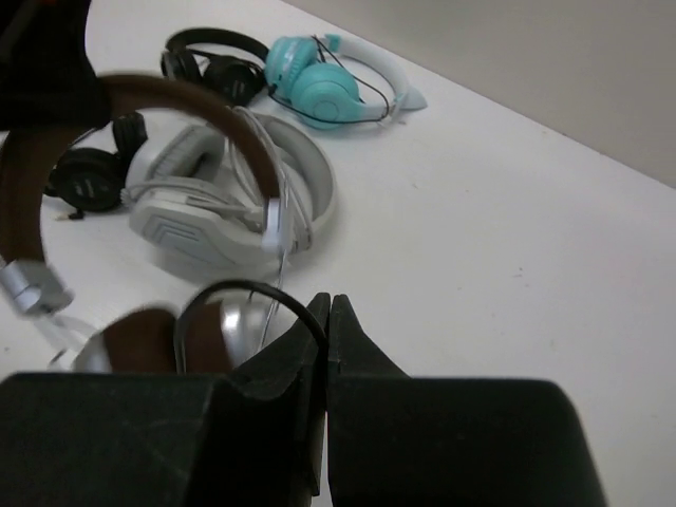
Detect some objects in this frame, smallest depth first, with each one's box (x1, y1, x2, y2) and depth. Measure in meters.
1. white headphones: [123, 108, 336, 269], 0.363 m
2. black headphones: [44, 112, 148, 218], 0.418 m
3. turquoise headphones: [264, 35, 427, 130], 0.517 m
4. black headphones: [161, 27, 268, 106], 0.532 m

